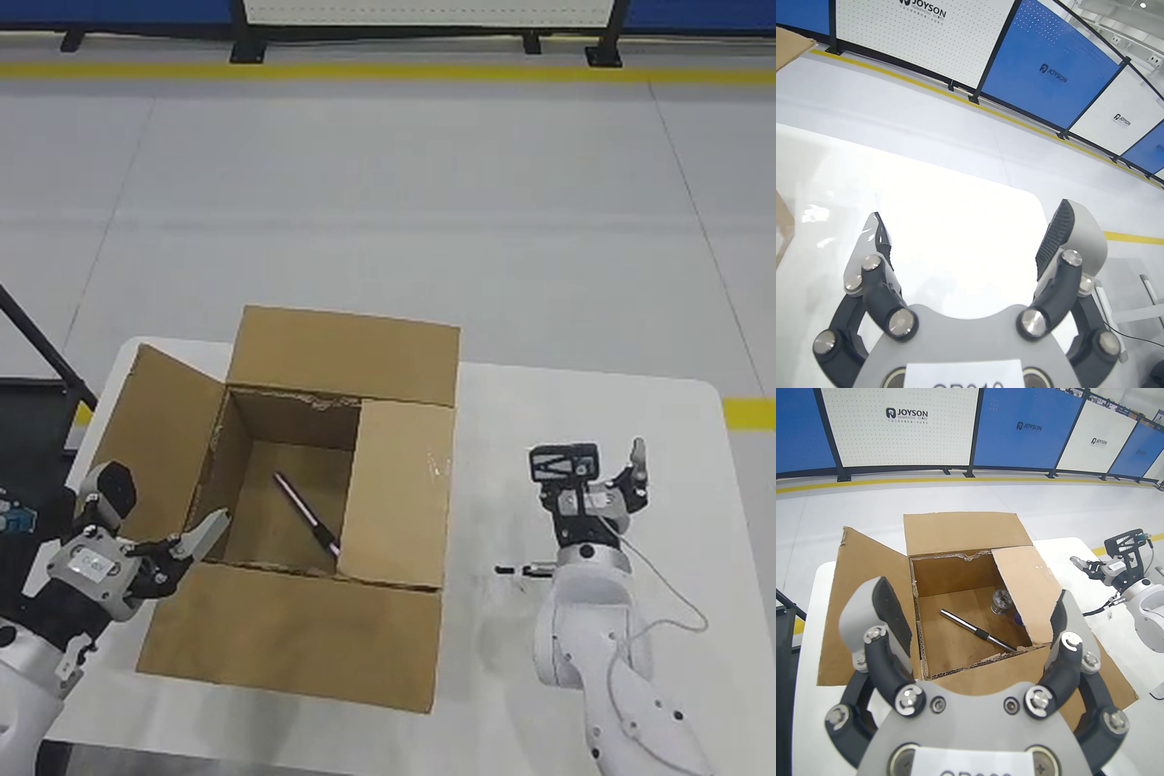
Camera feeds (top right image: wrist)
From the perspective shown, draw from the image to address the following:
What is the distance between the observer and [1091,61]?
72.07 inches

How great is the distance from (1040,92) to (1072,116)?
0.643 metres

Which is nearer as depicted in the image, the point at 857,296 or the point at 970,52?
the point at 857,296

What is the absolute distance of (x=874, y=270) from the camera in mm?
81

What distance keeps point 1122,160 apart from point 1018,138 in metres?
2.519

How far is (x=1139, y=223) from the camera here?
1.966 m

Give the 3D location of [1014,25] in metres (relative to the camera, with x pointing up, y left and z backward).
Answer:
(1.610, -0.421, -1.592)

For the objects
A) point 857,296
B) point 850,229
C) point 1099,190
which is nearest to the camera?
point 857,296

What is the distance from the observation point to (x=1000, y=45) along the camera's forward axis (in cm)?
172.5

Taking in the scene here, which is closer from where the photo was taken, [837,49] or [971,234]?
[971,234]

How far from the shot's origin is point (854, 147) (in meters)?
0.315

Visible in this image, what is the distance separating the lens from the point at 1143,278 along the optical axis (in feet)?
4.614

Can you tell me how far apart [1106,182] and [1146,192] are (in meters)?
1.278

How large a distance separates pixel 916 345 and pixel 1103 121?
3.268 metres

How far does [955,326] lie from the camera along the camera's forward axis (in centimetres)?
5.9

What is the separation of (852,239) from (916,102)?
164.0 cm

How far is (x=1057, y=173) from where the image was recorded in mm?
1826

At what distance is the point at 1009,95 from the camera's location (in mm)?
2157

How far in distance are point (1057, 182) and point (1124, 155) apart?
2354mm

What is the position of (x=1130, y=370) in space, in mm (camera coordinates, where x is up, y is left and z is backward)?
(-1004, -912, -853)

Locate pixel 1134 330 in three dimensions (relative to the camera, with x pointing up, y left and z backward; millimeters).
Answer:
(-897, -1079, -1028)

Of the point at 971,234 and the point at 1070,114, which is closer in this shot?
the point at 971,234

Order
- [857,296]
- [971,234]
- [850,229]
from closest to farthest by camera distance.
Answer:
[857,296], [850,229], [971,234]
